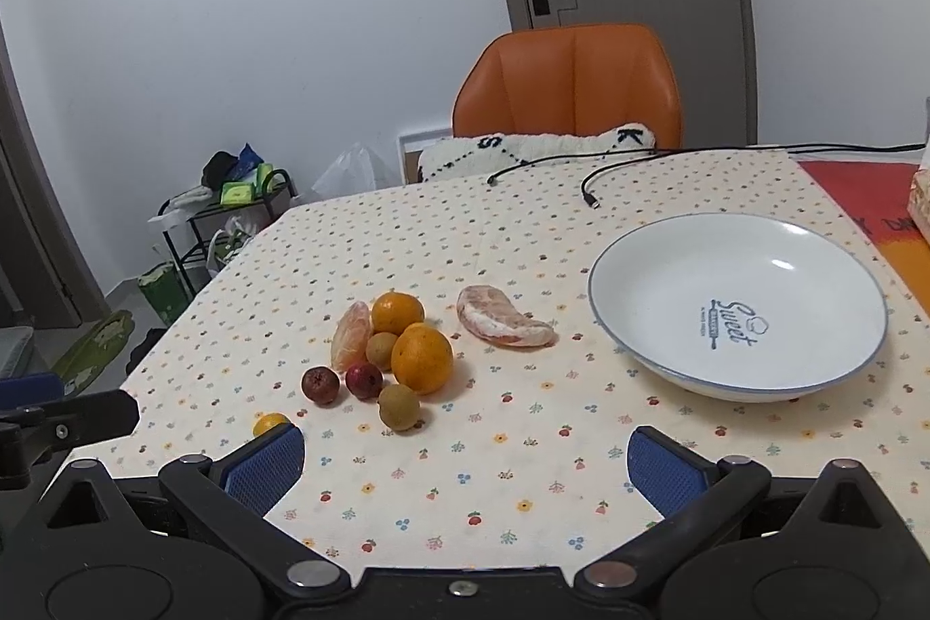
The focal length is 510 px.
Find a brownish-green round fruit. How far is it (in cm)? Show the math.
Pixel: (398, 405)
Edges: (399, 384), (399, 431)
Size in the image = 431 - 384 = 47 px
Actual size ≈ 2.8 cm
Distance = focal length * actual size / size in the image = 510 * 2.8 / 47 = 30.4 cm
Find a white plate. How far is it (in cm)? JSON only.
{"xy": [737, 307], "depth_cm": 32.1}
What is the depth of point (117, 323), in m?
2.22
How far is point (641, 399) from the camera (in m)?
0.28
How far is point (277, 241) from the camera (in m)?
0.61
